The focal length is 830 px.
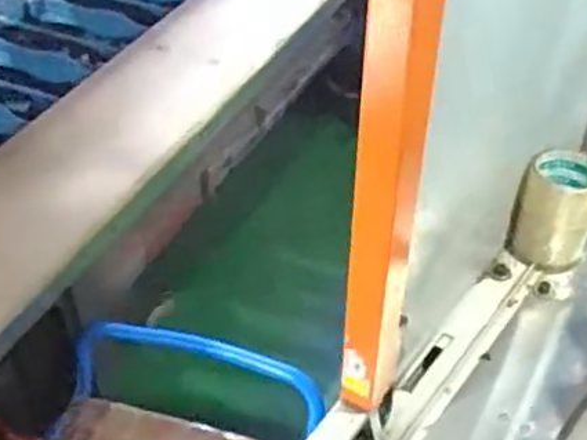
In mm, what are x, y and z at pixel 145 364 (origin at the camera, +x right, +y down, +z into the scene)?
(-322, 317, 1796)

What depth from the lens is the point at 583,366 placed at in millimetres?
906

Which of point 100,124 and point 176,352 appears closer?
point 100,124

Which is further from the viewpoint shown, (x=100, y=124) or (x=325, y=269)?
(x=325, y=269)

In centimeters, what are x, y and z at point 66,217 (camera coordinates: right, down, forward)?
(-31.1, -0.3, 114.7)

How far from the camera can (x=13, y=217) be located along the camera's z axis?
1140mm

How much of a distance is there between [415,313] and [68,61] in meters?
1.067

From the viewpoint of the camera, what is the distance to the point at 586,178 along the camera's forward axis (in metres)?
1.008

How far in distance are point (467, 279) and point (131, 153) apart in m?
0.524

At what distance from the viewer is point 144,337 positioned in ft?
3.806

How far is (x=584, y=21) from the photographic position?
3.214ft

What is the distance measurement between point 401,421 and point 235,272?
116.4 cm

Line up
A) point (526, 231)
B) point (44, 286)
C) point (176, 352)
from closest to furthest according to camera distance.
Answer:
point (526, 231) < point (44, 286) < point (176, 352)

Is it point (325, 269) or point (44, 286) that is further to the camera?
point (325, 269)

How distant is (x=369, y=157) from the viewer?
2.102ft

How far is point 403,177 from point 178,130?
0.663 meters

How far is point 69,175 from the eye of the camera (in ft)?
3.909

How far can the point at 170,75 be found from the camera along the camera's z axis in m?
1.386

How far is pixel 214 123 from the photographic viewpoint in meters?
1.356

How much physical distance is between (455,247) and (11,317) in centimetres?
57.2

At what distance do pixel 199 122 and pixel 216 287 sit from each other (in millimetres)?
723

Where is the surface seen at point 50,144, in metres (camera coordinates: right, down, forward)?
(-0.356, -0.110, 1.229)

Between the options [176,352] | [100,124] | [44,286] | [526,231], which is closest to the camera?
[526,231]
